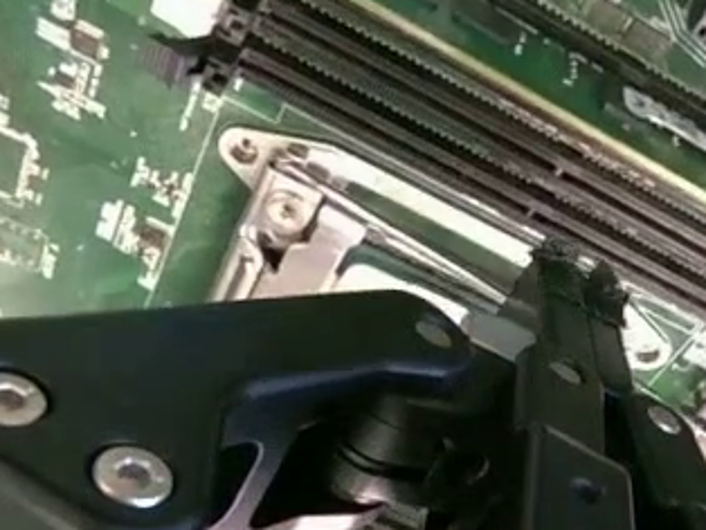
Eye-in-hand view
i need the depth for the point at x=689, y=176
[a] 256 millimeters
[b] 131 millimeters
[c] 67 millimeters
b

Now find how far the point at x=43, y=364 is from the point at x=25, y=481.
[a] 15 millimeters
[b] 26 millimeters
a

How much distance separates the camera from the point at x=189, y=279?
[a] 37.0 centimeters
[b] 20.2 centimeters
b

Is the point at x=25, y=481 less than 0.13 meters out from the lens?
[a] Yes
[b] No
a

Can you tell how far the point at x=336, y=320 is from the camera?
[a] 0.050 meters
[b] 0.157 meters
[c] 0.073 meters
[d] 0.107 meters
d

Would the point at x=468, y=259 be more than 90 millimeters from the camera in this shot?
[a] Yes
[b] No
a

